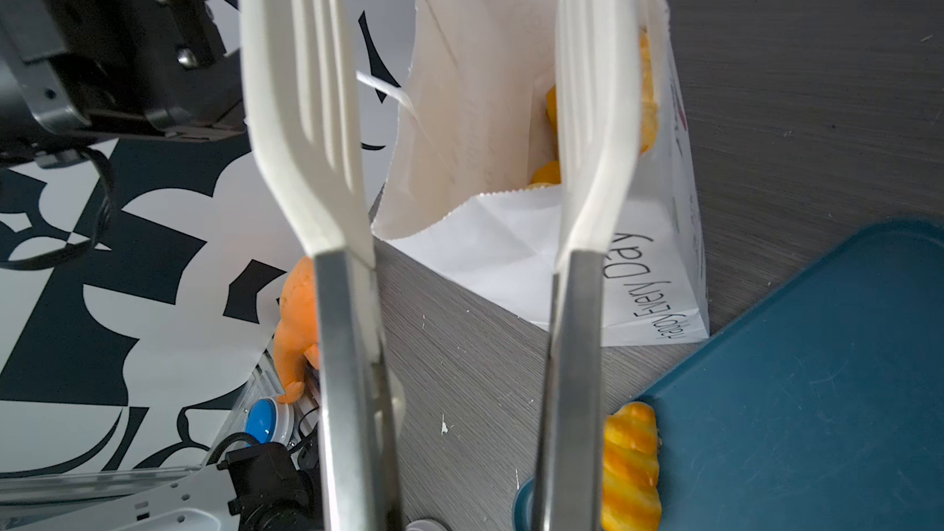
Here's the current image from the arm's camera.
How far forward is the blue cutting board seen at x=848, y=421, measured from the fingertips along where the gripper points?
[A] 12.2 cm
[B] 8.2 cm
[A]
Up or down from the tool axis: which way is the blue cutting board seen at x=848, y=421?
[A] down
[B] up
[A]
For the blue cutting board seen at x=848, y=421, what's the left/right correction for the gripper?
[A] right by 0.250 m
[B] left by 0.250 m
[A]
